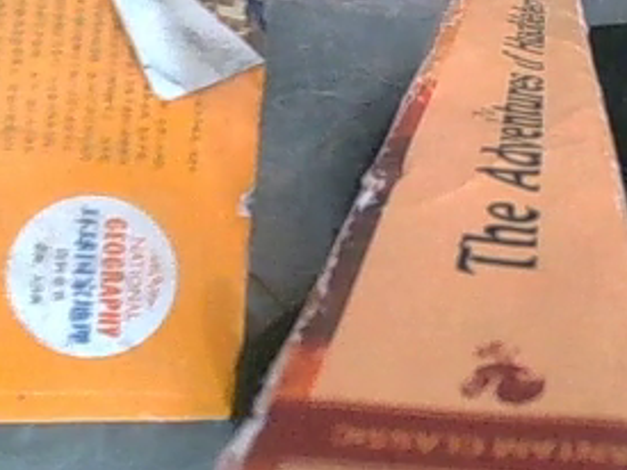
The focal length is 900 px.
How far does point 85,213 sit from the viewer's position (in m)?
0.29

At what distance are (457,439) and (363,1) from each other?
0.30 meters

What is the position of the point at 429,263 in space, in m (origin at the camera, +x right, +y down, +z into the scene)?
(0.009, 0.002, 0.068)

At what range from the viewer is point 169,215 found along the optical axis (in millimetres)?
298

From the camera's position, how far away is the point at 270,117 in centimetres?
32.2

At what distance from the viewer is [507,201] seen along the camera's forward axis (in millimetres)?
77

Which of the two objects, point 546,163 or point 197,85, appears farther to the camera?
point 197,85

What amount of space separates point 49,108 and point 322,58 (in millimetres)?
98

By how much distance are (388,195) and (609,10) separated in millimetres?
343

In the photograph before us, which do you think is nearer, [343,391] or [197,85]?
[343,391]

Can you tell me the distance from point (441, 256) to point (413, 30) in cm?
29.0

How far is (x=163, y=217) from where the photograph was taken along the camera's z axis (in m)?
0.30

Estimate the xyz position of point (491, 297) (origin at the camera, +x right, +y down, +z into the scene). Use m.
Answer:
(0.013, 0.005, 0.064)

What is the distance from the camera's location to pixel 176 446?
304 mm

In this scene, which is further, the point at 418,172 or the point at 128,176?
the point at 128,176

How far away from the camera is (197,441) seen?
12.06 inches

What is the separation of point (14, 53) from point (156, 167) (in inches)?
2.04

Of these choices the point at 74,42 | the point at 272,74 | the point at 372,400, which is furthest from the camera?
the point at 272,74

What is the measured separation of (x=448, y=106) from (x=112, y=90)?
0.688 feet

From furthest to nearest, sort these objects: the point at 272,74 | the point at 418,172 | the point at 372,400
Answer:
the point at 272,74
the point at 418,172
the point at 372,400

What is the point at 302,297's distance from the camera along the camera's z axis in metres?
0.32

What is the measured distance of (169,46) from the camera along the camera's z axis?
294 millimetres

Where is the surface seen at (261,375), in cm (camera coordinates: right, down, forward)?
(-1.7, 4.8, 30.9)
